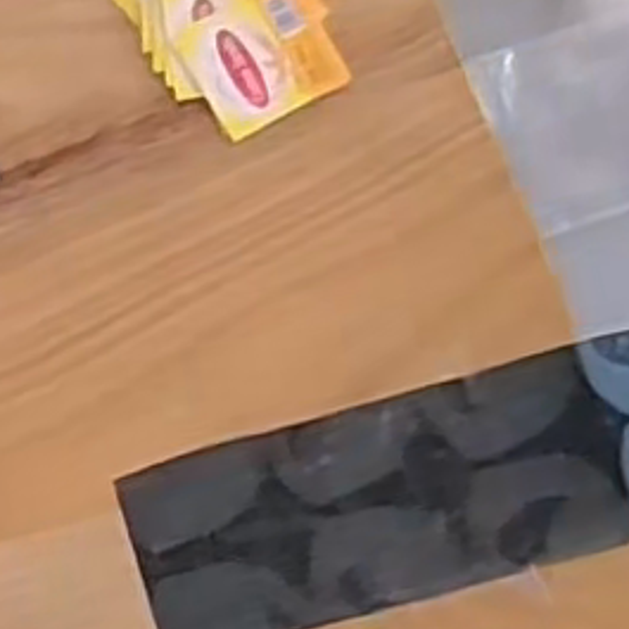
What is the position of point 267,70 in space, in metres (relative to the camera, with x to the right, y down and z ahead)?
(-0.015, -0.078, 0.445)

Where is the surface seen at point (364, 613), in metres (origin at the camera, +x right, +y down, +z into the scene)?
(0.014, 0.086, 0.400)

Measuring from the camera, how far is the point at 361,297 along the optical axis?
42.9 cm

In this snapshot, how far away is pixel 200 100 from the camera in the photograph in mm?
444

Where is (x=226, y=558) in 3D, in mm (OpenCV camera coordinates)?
(-26, 72, 407)

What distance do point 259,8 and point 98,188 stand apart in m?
0.08

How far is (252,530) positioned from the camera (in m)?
0.41

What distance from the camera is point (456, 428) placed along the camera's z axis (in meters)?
0.42

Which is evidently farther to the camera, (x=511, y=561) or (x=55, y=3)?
(x=55, y=3)

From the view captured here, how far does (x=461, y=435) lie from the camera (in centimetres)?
42.2

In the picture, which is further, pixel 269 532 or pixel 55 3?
pixel 55 3

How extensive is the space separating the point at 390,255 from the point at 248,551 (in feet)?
0.33

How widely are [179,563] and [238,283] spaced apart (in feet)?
0.29

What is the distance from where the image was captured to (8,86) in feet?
1.46

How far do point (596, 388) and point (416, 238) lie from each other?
0.07 meters

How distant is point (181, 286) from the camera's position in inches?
16.90

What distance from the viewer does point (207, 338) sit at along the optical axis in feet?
1.39

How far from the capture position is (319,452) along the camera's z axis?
0.42 m

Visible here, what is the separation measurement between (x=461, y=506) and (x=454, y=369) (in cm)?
4.2

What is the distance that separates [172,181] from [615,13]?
0.566ft
